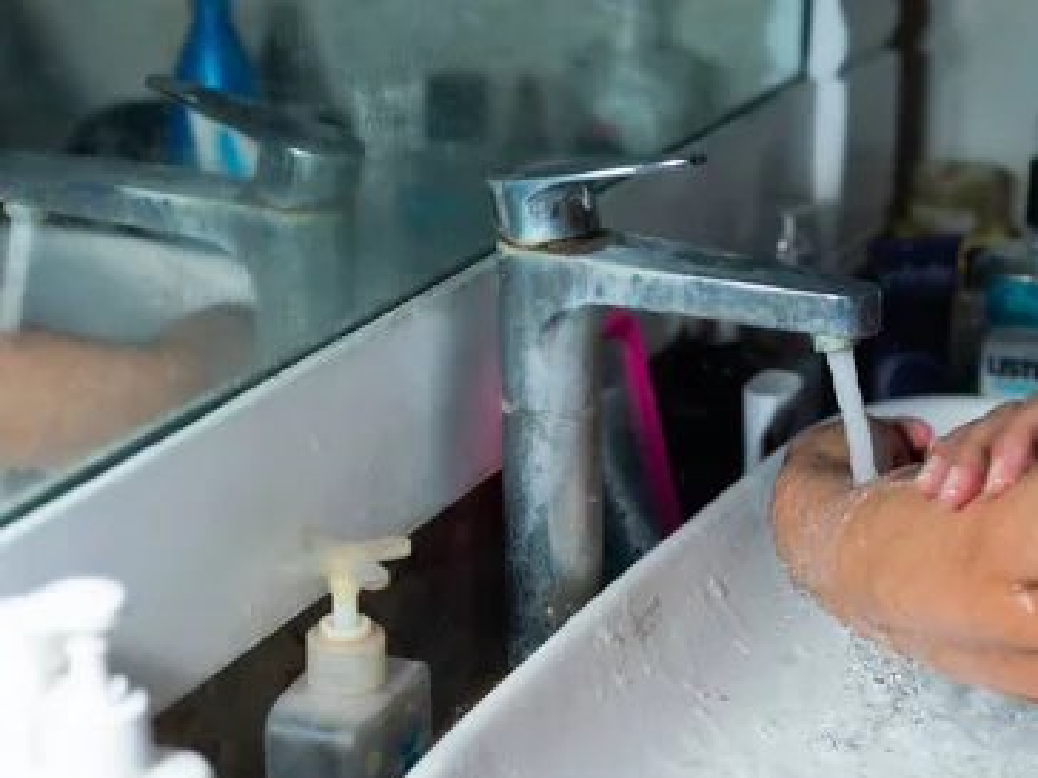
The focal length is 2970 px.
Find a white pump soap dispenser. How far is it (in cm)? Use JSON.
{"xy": [340, 759], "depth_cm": 116.1}
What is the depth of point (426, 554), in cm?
131.2
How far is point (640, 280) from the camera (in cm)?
121.5
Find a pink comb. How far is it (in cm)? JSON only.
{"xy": [645, 420], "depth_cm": 140.3}
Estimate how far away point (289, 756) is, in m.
1.165
